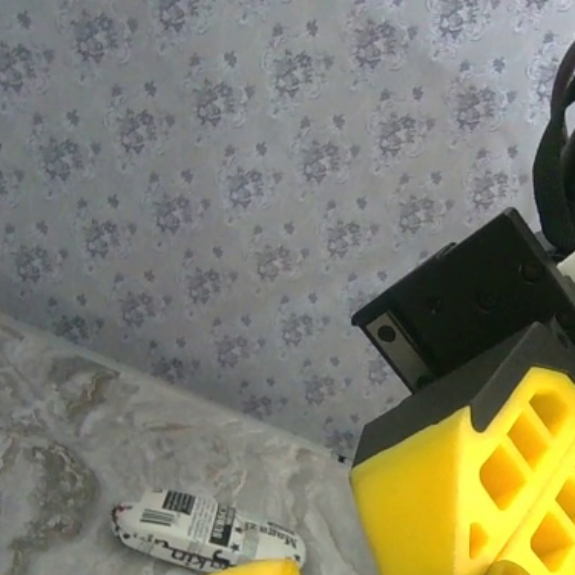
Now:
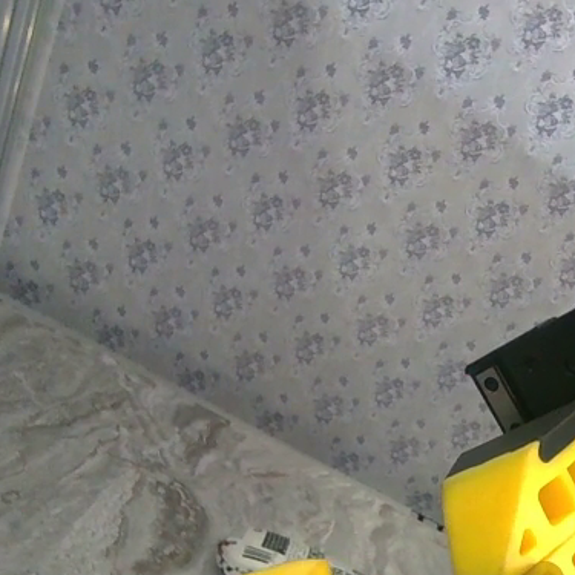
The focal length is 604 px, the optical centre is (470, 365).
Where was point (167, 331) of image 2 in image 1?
[33, 275]
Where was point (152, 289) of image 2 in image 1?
[6, 225]
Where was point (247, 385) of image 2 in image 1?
[137, 331]
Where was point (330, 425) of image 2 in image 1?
[235, 368]
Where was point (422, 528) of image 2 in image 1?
[344, 469]
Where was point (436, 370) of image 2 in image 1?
[346, 304]
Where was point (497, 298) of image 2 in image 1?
[407, 223]
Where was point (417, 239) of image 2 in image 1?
[315, 160]
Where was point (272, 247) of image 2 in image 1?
[147, 173]
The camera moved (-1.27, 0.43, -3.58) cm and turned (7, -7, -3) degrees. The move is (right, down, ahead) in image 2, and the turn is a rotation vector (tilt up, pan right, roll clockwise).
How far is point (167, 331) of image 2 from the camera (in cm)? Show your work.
Same point in image 1: (33, 275)
Lens distortion: too large to triangulate
Depth ≈ 77.4 cm
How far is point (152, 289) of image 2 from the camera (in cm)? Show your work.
Same point in image 1: (6, 225)
Lens distortion: too large to triangulate
Depth ≈ 75.3 cm
